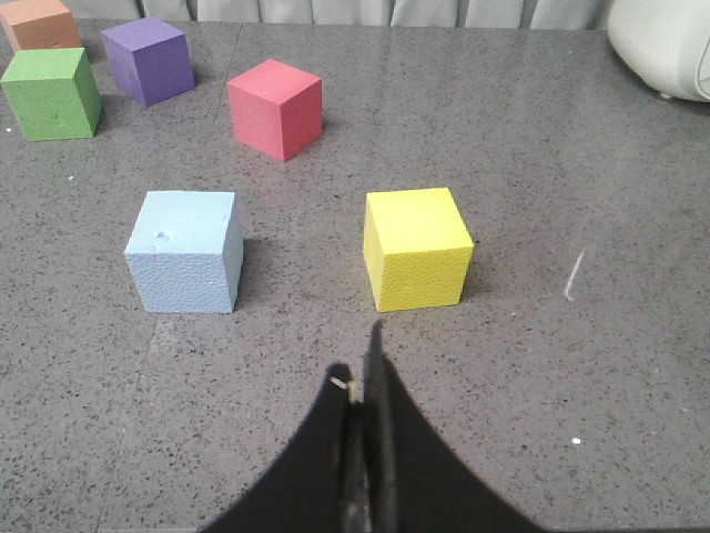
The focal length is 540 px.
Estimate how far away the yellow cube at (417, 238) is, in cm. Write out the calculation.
Real span ≈ 8.2 cm
Edge pixels: (414, 190), (422, 307)
Span in pixels = √((422 - 414)² + (307 - 190)²) = 117 px
Distance = focal length · real span / span in pixels = 540 · 8.2 / 117 = 37.8 cm
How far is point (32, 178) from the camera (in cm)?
47.7
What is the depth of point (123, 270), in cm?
40.6
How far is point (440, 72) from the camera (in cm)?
63.8
